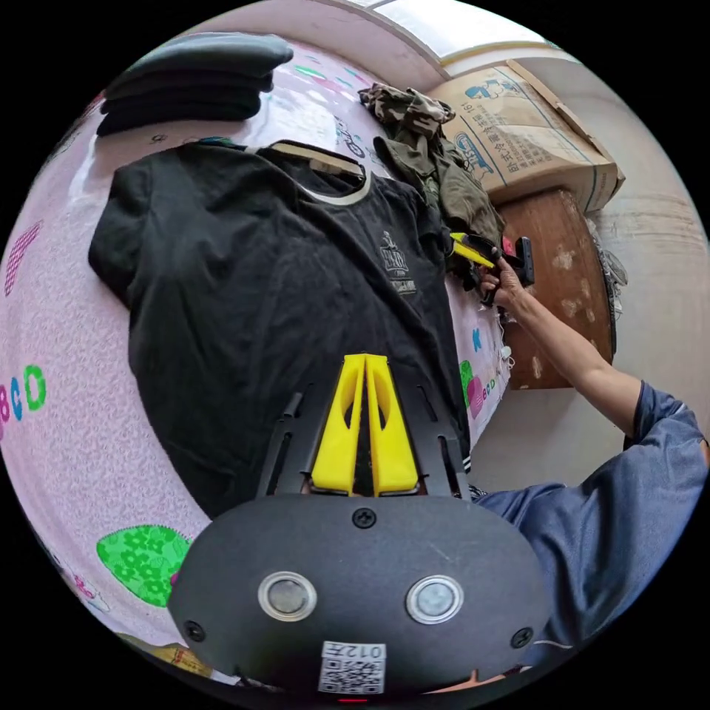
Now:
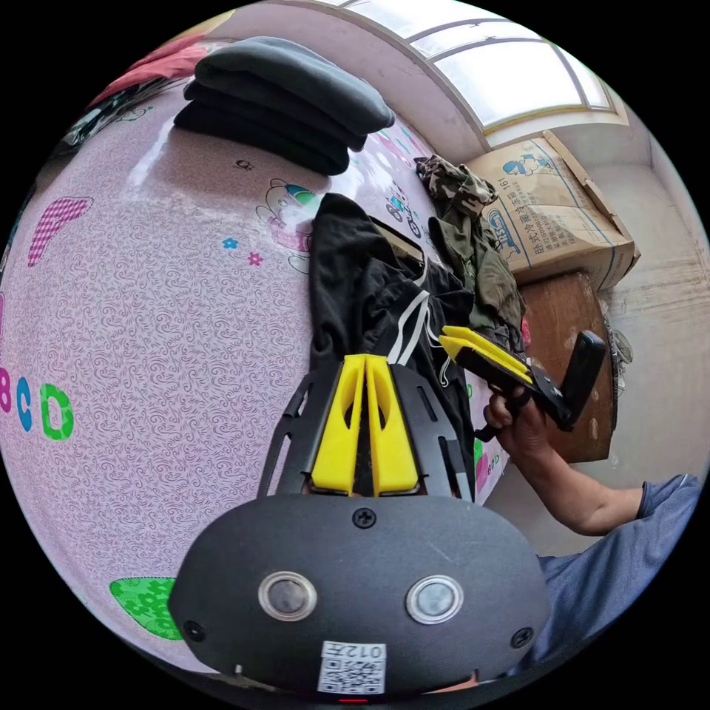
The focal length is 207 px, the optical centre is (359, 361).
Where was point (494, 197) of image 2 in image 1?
[450, 115]
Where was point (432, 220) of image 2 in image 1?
[377, 139]
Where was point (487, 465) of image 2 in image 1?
[481, 389]
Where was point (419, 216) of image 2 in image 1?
[363, 139]
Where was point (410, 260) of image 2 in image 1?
[347, 175]
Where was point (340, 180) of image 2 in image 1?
[260, 120]
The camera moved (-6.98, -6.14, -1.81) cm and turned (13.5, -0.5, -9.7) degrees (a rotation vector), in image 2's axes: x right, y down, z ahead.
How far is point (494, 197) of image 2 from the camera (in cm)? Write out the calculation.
In image 1: (450, 115)
Lens distortion: too large to triangulate
Depth by eye ≈ 59.2 cm
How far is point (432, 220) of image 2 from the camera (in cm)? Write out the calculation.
In image 1: (377, 139)
Lens distortion: too large to triangulate
Depth by eye ≈ 49.4 cm
